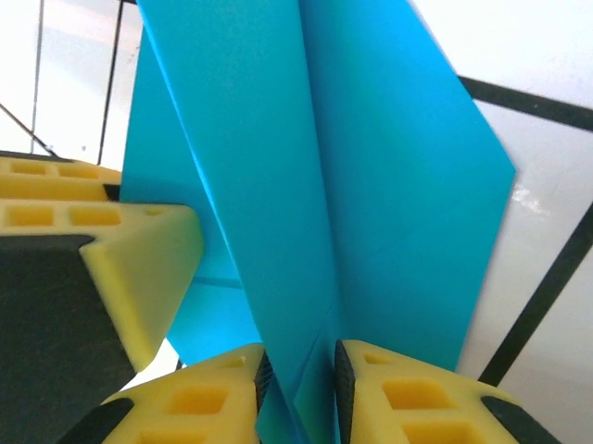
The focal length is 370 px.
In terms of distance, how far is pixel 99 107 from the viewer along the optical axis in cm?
19.1

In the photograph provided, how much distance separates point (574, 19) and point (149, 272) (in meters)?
0.10

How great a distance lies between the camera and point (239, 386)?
0.222 ft

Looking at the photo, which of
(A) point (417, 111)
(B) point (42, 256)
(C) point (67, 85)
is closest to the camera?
(B) point (42, 256)

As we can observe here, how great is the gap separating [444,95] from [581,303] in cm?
5.3

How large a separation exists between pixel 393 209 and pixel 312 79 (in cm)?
4.3

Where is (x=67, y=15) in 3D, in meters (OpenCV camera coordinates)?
(-0.130, -0.120, 0.206)

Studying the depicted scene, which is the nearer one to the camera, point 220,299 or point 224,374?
point 224,374

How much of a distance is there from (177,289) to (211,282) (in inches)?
0.58

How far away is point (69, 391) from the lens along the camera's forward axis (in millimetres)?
75

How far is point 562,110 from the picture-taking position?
0.07 meters

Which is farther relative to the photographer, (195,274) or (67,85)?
(67,85)

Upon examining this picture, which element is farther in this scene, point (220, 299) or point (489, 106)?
point (220, 299)

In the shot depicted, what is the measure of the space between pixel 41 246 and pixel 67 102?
194mm

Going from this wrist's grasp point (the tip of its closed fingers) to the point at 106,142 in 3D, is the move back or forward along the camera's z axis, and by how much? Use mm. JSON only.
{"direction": "forward", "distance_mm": 96}

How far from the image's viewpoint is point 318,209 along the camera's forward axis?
0.10 metres

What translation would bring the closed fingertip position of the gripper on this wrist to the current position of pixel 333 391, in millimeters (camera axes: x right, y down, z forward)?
(8, 11, 6)

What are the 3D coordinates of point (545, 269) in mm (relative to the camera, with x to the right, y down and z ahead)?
(53, 9, 77)

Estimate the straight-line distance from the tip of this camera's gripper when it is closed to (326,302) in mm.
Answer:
16

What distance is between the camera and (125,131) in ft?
0.58

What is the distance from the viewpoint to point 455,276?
8.8 cm

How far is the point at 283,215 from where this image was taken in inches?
3.18

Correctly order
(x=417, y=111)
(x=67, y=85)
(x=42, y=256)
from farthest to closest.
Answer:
(x=67, y=85) → (x=417, y=111) → (x=42, y=256)

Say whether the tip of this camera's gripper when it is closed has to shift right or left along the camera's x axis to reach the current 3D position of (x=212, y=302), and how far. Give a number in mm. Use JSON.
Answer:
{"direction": "left", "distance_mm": 27}

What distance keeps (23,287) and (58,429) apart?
0.04 metres

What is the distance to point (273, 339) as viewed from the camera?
0.247 ft

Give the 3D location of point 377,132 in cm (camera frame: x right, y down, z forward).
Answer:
(2.1, -2.4, 9.5)
